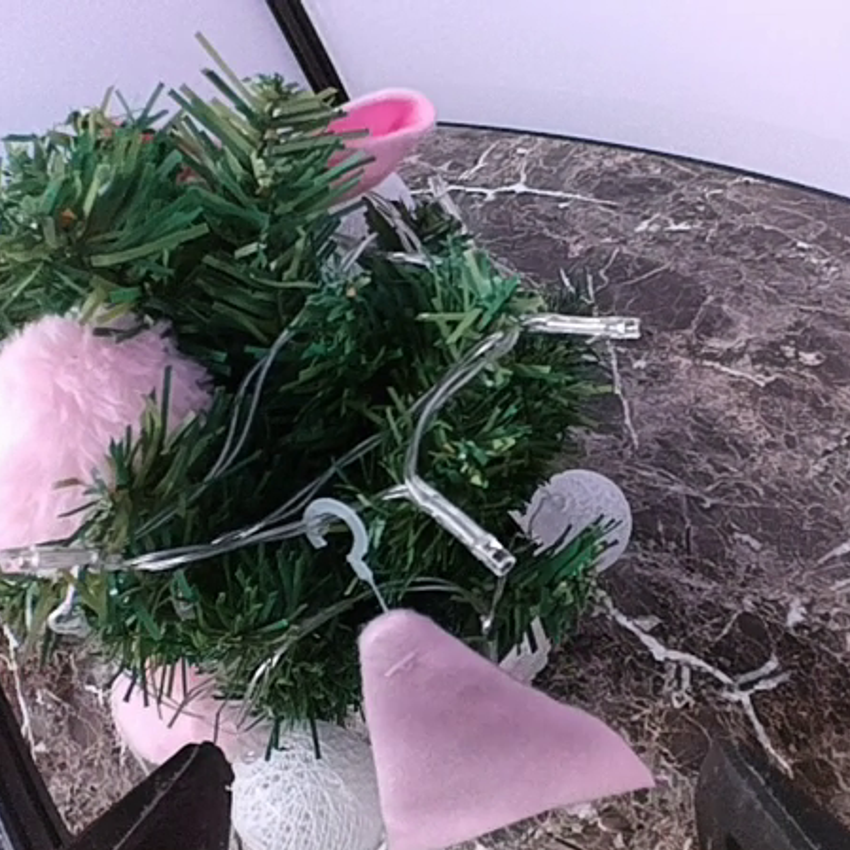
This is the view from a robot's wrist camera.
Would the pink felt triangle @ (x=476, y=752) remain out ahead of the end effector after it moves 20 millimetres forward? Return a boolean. True
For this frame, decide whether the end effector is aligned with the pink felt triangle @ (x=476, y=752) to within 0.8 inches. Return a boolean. False
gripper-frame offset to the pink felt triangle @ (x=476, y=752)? Right: 3 millimetres; down: 42 millimetres; forward: 40 millimetres
